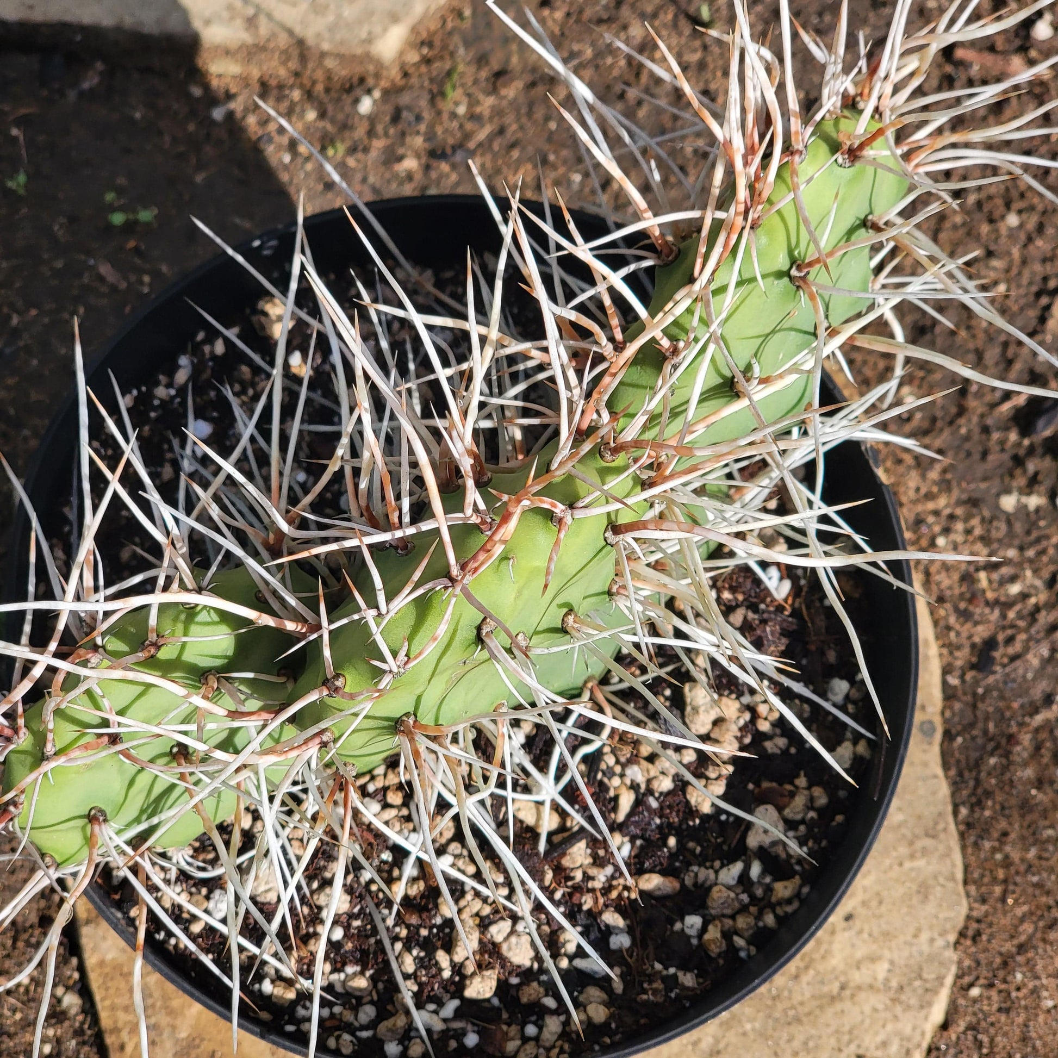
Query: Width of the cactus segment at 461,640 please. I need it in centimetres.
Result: I'd say 2.7 centimetres.
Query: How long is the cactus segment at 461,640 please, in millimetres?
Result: Approximately 54 millimetres.
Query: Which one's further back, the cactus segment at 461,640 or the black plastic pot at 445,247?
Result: The black plastic pot.
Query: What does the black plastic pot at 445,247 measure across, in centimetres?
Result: 16.0 centimetres
